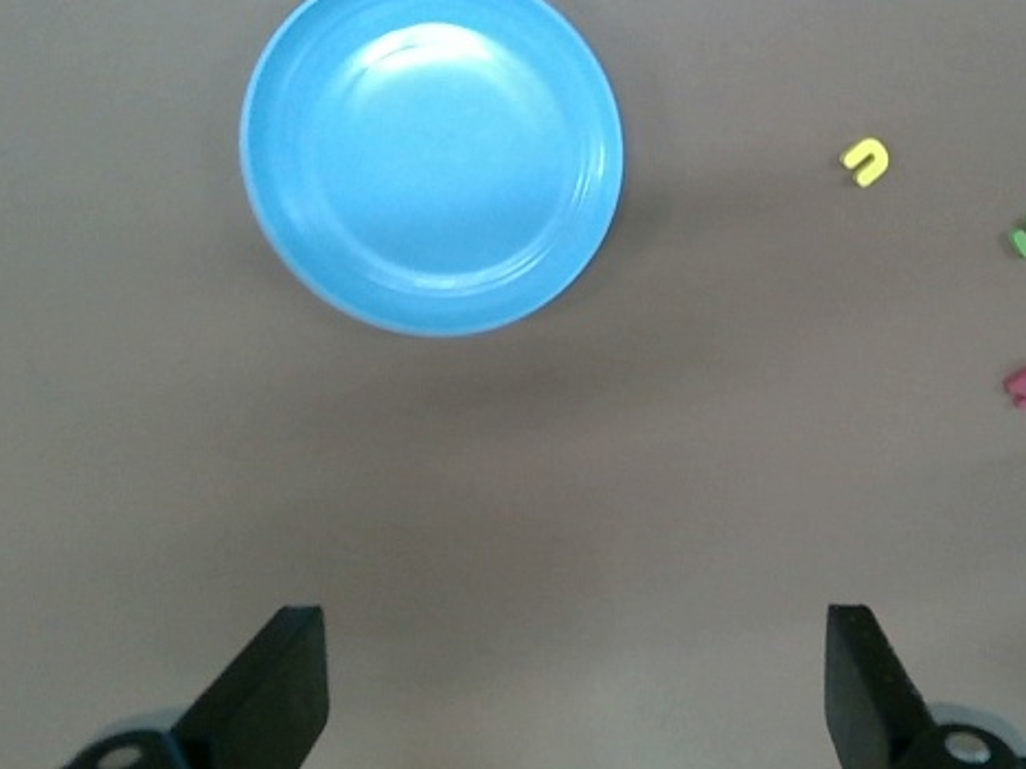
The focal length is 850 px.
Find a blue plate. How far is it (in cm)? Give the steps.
Pixel: (432, 152)
Edges: (242, 147), (621, 147)
Size in pixels = 621 - 242 = 379 px
Physical size: about 19.6 cm
Depth = focal length * physical size / size in pixels = 850 * 19.6 / 379 = 44.0 cm
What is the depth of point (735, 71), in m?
0.48
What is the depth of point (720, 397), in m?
0.54
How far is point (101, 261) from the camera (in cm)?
46.2
